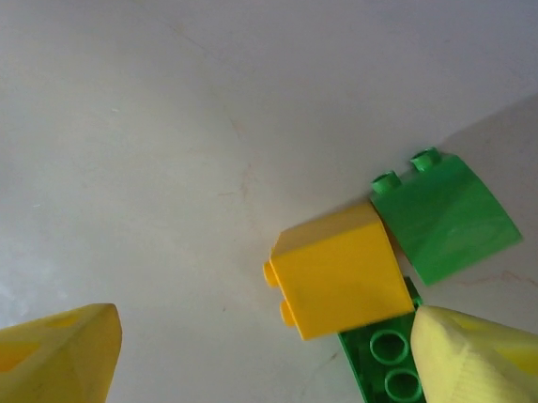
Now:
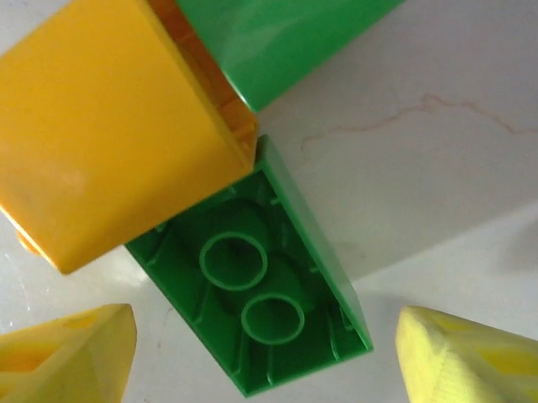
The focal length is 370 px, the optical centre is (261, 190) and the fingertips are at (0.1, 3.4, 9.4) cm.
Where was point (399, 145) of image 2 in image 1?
[485, 295]
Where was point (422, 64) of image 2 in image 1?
[504, 255]
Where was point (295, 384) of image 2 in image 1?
out of view
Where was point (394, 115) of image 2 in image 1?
[485, 278]
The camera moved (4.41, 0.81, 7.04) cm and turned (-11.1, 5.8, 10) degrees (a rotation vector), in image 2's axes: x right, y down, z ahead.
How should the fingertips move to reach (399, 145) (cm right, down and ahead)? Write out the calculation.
Match in image 1: (485, 295)
Lens distortion: too large to triangulate
Depth ≈ 8.3 cm
Right of the camera = (x − centre x) × depth ÷ focal length = (399 − 261) × 8.3 ÷ 370 = 3.1 cm
Down from the camera = (y − centre y) × depth ÷ focal length = (145 − 190) × 8.3 ÷ 370 = -1.0 cm
From the fingertips = (right, down, depth) − fingertips = (3.1, -1.0, 8.3) − (0.1, 3.4, 9.4) = (3.0, -4.4, -1.1) cm
Is that point where the fingertips would close? no
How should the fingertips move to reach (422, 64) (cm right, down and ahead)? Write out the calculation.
Match in image 1: (504, 255)
Lens distortion: small
Without the rotation = (504, 255) rotated by (11.1, -5.8, -10) degrees = (454, 144)
Parallax in y = 144 − 64 = 80 px
Pixels from centre = 144 − 190 = -46 px
Depth = (focal length × move down − pixels from centre × move ahead) ÷ parallax = (370 × 0.81 − (-46) × 7.04) ÷ 80 = (299.7 − (-323.84)) ÷ 80 = 623.54 ÷ 80 = 7.8 cm
Right of the camera = (x − centre x) × depth ÷ focal length = (422 − 261) × 7.8 ÷ 370 = 3.4 cm
Down from the camera = (y − centre y) × depth ÷ focal length = (64 − 190) × 7.8 ÷ 370 = -2.7 cm
From the fingertips = (right, down, depth) − fingertips = (3.4, -2.7, 7.8) − (0.1, 3.4, 9.4) = (3.3, -6.1, -1.6) cm
Is that point where the fingertips would close? no
